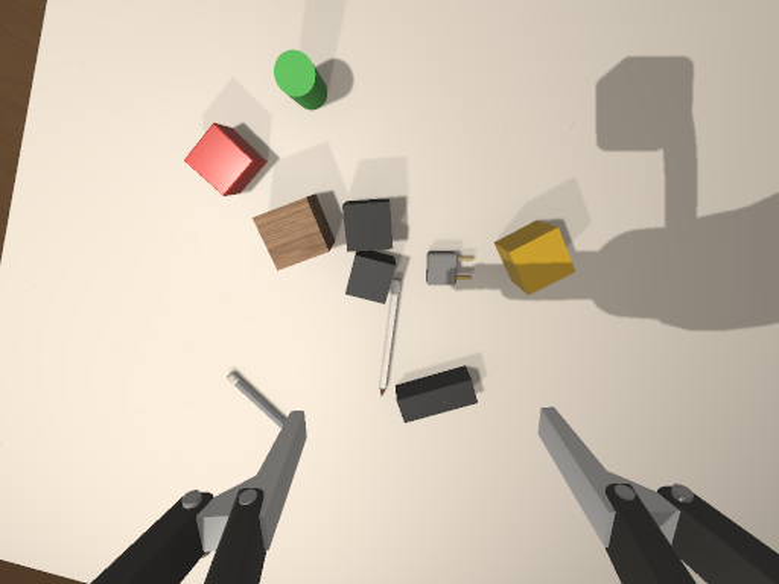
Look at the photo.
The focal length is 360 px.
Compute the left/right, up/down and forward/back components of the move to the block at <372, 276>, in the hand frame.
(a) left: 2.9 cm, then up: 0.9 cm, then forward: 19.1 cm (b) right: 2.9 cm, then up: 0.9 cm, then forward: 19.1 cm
a
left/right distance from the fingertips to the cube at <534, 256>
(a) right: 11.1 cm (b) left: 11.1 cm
a
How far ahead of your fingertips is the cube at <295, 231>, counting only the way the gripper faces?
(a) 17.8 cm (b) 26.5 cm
a
